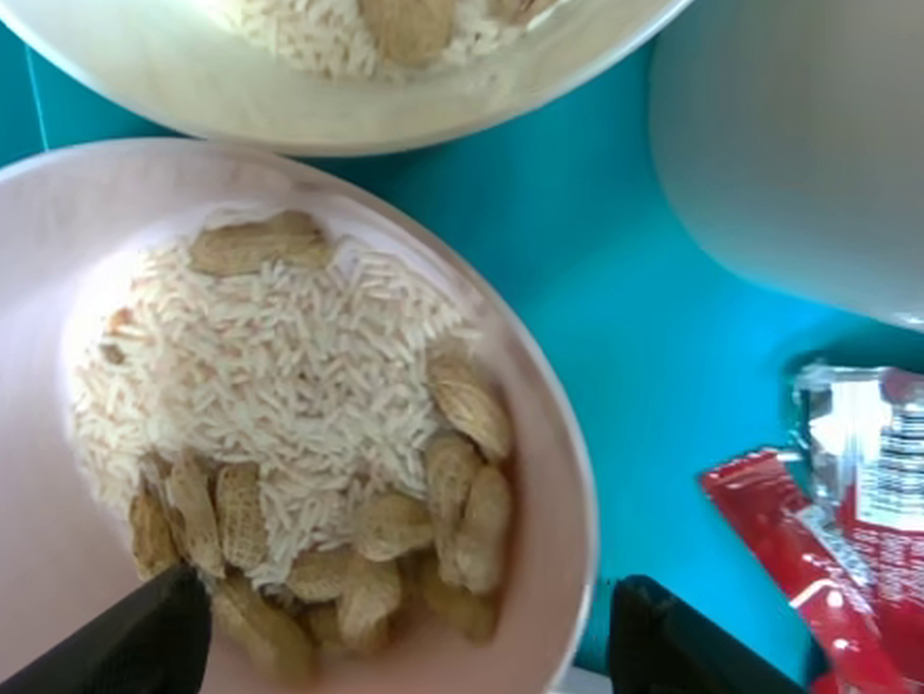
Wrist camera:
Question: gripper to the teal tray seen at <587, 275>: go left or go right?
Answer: right

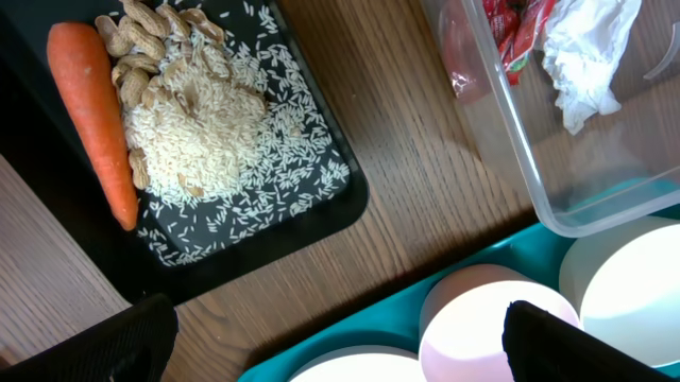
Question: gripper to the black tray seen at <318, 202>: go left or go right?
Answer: left

